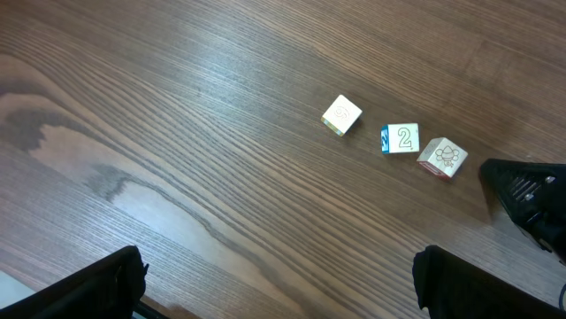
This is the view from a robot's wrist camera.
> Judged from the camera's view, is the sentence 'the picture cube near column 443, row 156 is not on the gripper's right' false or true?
False
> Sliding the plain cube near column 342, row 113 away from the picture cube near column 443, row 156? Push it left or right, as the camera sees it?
Left
